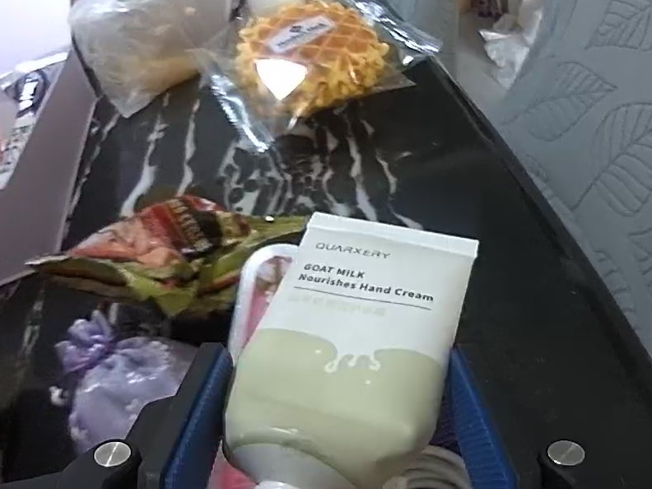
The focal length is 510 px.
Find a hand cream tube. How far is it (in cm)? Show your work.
Position in the image: (338, 384)
Opposite edges: (237, 364), (437, 412)
Span in the image = √((437 − 237)² + (412 − 364)²) = 206 px
Physical span ≈ 4.6 cm
Depth = focal length × physical span ÷ span in the image = 510 × 4.6 ÷ 206 = 11.4 cm
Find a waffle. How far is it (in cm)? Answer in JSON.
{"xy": [342, 57], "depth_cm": 27.3}
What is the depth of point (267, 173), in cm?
28.3
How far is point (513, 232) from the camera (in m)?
0.217
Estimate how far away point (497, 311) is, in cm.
18.9
